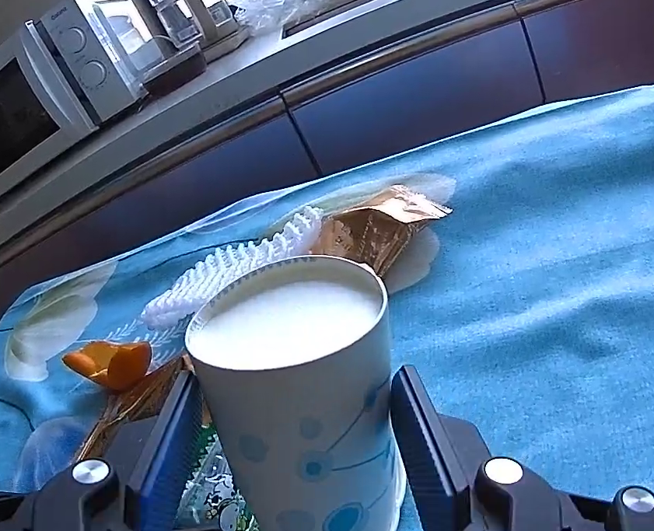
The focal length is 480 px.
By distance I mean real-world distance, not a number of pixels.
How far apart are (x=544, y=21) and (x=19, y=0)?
3.844 ft

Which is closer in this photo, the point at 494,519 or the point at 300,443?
the point at 494,519

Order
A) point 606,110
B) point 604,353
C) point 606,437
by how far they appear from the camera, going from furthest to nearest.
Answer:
1. point 606,110
2. point 604,353
3. point 606,437

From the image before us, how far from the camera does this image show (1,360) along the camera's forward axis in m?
0.380

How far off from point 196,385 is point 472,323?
128 millimetres

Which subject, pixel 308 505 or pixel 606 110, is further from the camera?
pixel 606 110

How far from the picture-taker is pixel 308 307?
11.7 centimetres

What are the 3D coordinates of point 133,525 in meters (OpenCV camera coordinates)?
(-0.031, 0.043, 0.065)

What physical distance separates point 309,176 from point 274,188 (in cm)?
5.1

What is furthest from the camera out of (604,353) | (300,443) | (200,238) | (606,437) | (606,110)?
(200,238)

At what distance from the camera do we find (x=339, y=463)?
4.09 inches

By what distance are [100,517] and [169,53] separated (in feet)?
3.652

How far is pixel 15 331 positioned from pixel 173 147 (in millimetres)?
315

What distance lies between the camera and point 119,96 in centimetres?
74.2

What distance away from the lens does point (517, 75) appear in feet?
1.847

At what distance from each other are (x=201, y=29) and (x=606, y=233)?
3.010ft

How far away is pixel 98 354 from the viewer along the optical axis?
272 mm

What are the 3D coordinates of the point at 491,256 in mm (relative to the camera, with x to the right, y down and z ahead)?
(80, -4, 223)

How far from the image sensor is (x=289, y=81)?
22.43 inches

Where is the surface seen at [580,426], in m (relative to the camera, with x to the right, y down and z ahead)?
(0.086, 0.054, 0.138)

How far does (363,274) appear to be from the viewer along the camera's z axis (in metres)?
0.125

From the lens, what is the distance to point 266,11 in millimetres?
895

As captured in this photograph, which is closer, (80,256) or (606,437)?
(606,437)
